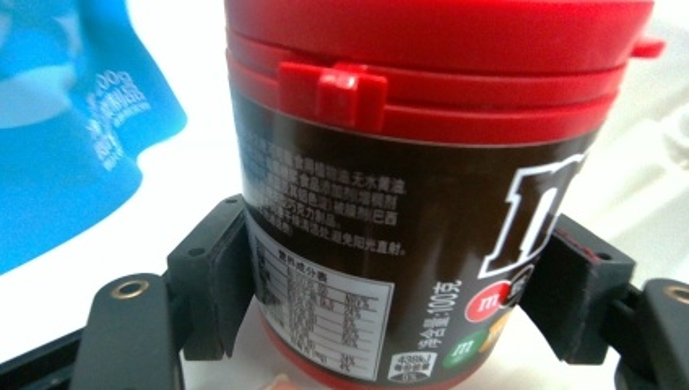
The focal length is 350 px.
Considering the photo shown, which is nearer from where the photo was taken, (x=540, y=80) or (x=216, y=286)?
(x=540, y=80)

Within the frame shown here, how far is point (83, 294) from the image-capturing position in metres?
0.105

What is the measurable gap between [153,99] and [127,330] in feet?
0.329

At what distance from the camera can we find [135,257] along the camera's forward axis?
11.5 centimetres

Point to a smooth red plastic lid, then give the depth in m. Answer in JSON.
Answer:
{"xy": [439, 56], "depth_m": 0.039}

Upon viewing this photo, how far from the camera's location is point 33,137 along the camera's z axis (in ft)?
0.288

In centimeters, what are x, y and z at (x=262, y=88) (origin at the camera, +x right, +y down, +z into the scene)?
(-1.1, -1.5, 4.9)

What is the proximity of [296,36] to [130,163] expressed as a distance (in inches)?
4.24

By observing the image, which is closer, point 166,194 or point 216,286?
point 216,286

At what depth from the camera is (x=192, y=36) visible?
0.170 metres

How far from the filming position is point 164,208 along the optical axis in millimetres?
127

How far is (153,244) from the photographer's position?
0.119 meters

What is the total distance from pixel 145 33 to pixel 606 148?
7.42 inches

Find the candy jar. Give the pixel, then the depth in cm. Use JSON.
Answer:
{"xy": [423, 202], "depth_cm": 4.8}

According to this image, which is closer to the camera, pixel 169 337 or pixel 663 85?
pixel 169 337

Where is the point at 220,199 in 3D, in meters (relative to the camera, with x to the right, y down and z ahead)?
(-0.047, 0.001, 0.133)

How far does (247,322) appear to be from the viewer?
8.9 cm

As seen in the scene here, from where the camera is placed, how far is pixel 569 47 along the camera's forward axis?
0.039 m

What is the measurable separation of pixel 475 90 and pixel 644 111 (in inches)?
3.72
